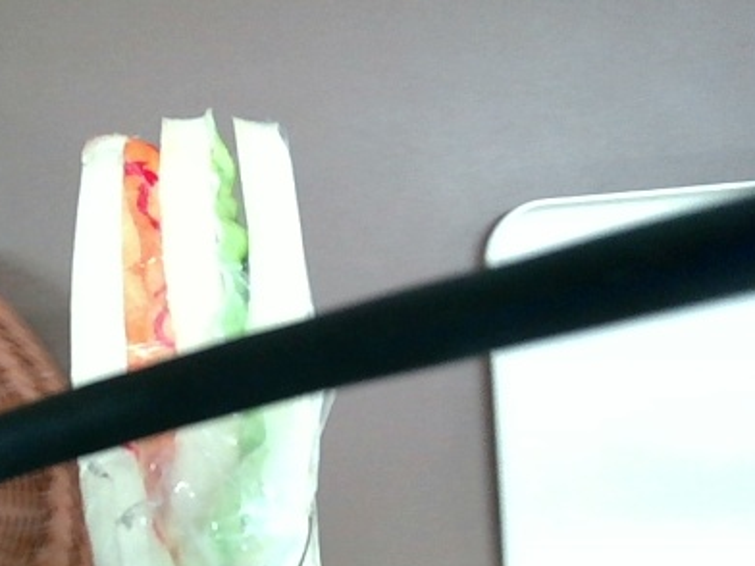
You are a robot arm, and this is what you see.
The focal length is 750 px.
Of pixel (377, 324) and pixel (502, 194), pixel (502, 194) is lower.
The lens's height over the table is 432 mm.
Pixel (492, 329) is 361 mm above the table.
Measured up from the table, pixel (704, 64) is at 0 mm.
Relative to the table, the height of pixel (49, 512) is 16 mm.
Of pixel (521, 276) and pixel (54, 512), pixel (54, 512) is lower.
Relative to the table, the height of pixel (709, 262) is 366 mm.
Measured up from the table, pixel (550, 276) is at 362 mm.
